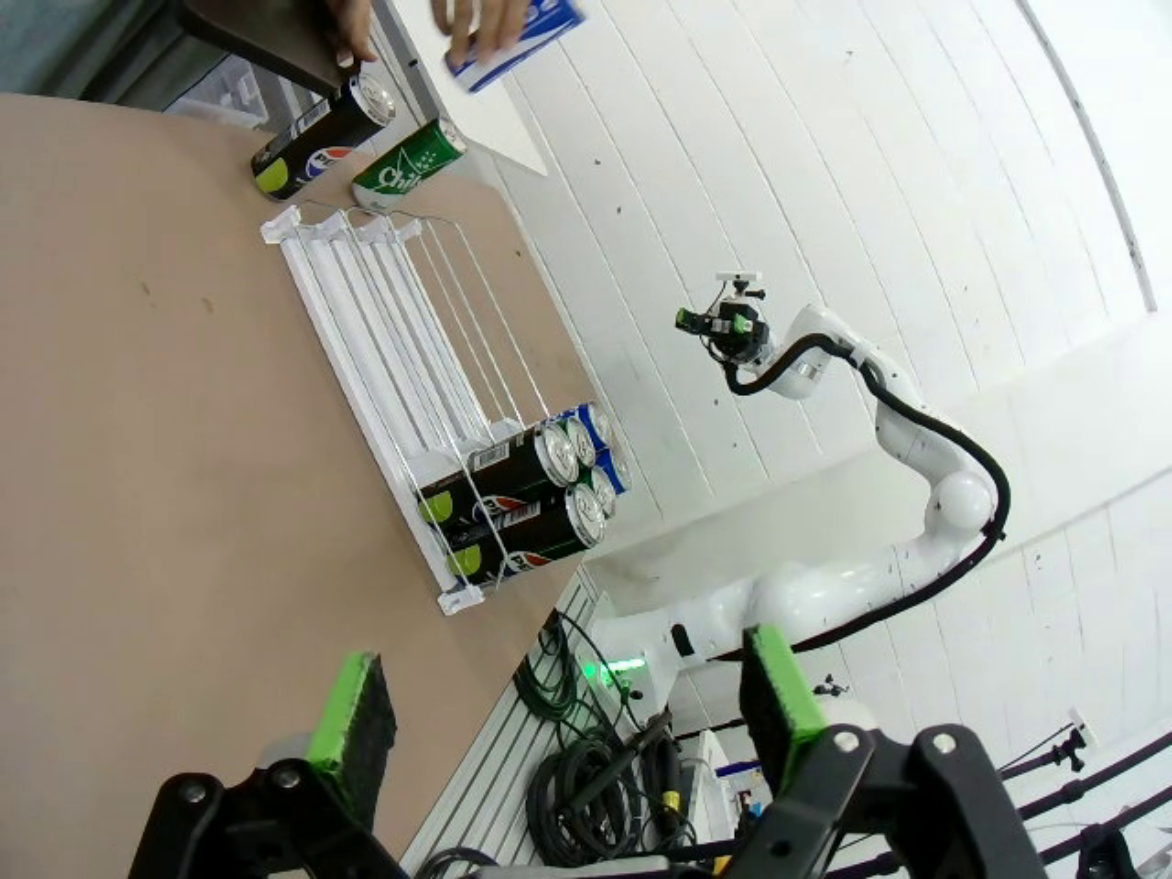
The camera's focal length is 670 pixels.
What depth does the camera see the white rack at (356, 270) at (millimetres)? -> 612 millimetres from the camera.
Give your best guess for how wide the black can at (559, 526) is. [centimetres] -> It measures about 5.0 centimetres.
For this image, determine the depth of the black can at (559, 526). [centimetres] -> It's about 52.9 centimetres away.
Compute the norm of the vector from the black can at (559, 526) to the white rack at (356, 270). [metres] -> Estimated: 0.324 metres.
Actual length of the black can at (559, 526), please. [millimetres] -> close to 142 millimetres
